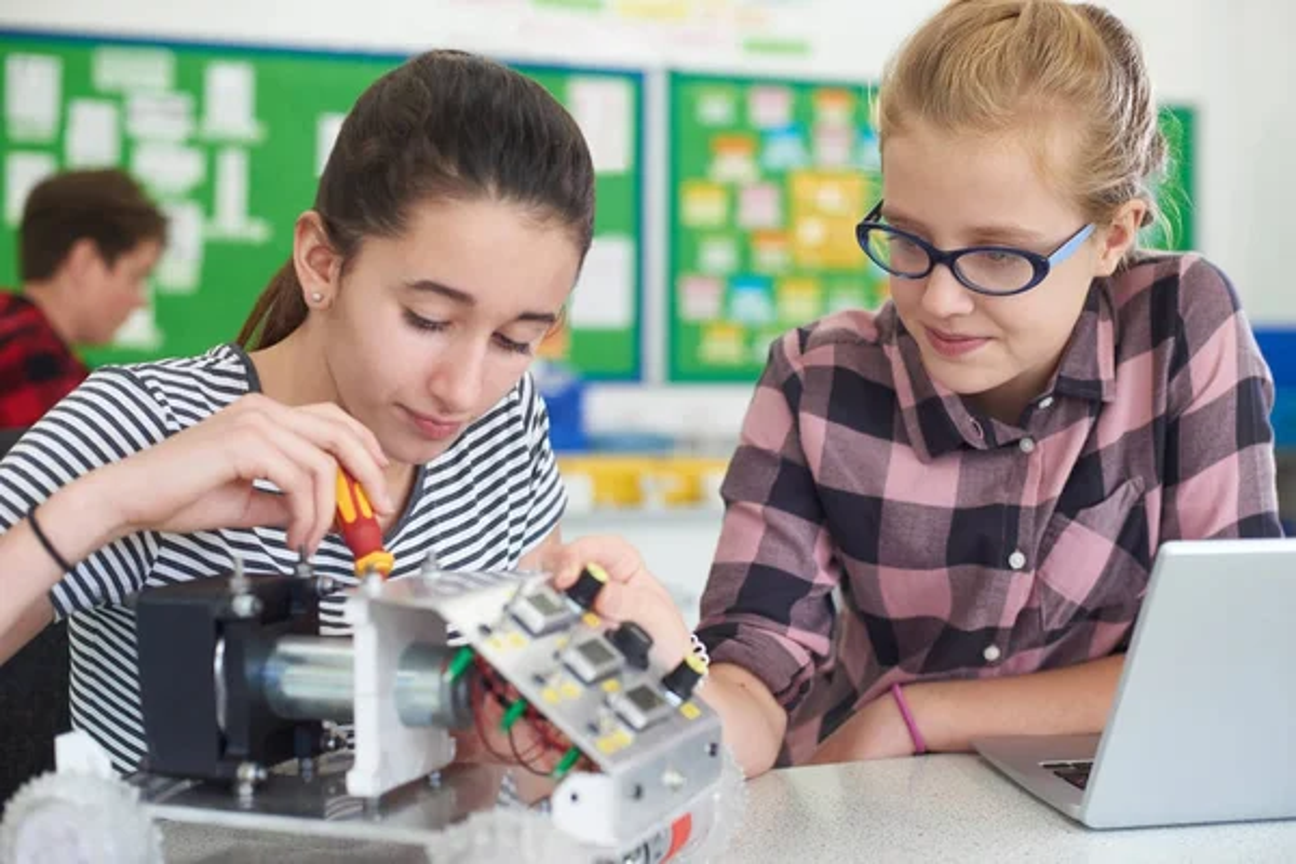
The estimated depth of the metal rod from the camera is 1.15 m.
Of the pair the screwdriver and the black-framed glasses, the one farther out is the black-framed glasses.
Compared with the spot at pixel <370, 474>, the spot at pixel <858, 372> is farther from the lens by 0.46 m.
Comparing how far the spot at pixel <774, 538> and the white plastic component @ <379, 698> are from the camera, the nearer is the white plastic component @ <379, 698>.
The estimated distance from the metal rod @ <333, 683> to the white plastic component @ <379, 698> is 0.04 m.
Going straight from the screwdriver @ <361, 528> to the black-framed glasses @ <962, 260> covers 0.48 m.
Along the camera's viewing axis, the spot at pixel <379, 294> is 1.41 m out.
